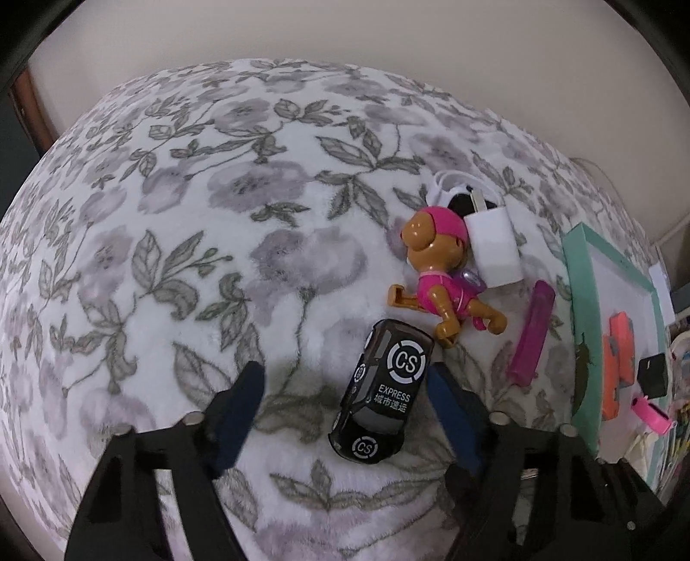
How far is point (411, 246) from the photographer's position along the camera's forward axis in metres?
0.136

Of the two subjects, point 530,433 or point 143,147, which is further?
point 143,147

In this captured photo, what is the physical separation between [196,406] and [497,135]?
1.304ft

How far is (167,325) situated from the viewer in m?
0.129

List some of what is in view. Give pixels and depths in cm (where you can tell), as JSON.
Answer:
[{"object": "floral blanket", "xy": [181, 225], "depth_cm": 15.5}, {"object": "teal tray", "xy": [582, 276]}]

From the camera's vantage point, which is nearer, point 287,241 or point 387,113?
point 287,241

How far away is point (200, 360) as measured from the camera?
126mm

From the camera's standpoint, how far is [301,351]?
13.4 centimetres

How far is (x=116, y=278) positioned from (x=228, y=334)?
102mm

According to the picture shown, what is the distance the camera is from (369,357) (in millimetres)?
121

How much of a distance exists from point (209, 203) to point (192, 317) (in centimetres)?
8.4

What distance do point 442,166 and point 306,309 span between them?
0.562 feet

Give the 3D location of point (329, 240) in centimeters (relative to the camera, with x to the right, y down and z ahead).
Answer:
(-0.9, -3.5, 16.0)

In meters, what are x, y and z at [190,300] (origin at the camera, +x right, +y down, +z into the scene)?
(-0.090, 0.002, 0.137)

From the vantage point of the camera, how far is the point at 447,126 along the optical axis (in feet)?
0.762

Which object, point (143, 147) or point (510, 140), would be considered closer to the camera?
point (143, 147)

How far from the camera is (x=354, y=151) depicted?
0.640 feet

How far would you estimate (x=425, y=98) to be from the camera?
256 mm
